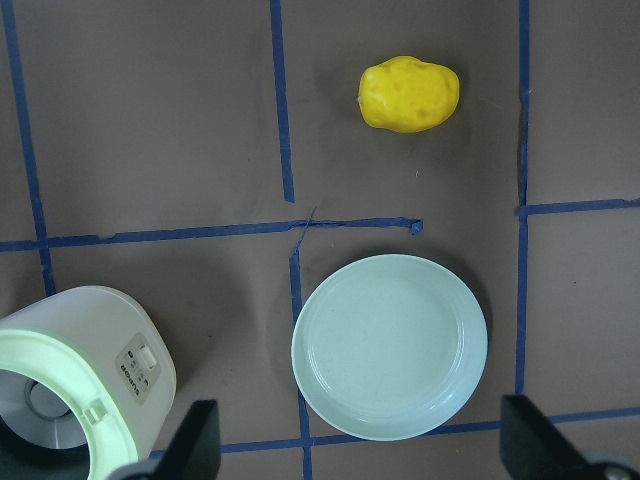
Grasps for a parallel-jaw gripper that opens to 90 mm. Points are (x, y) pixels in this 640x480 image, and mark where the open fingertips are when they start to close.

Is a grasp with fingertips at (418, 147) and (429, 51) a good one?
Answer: Yes

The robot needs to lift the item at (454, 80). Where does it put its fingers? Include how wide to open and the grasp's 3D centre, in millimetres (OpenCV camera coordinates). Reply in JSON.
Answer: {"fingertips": [[393, 143], [417, 49]], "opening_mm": 85, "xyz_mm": [72, -127, 422]}

